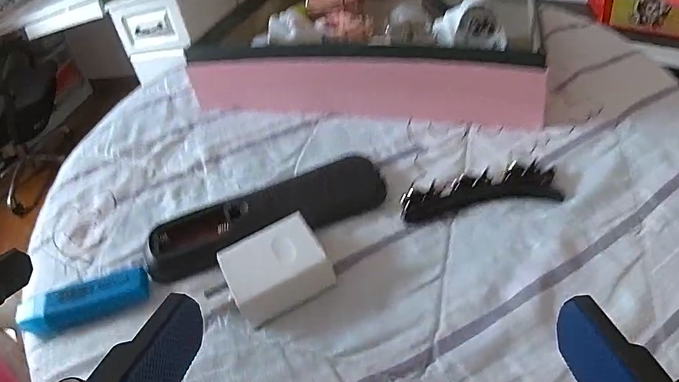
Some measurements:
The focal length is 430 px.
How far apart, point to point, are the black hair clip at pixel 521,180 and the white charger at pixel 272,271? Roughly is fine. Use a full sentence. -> Taking depth into account, the black hair clip at pixel 521,180 and the white charger at pixel 272,271 are 6 inches apart.
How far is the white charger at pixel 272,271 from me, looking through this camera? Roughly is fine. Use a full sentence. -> In camera coordinates, the white charger at pixel 272,271 has a depth of 8 inches.
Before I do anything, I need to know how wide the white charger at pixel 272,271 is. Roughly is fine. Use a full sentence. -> To grasp the white charger at pixel 272,271, the gripper must open about 2 inches.
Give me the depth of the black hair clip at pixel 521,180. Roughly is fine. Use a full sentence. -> Seen from the camera, the black hair clip at pixel 521,180 lies at a depth of 9 inches.
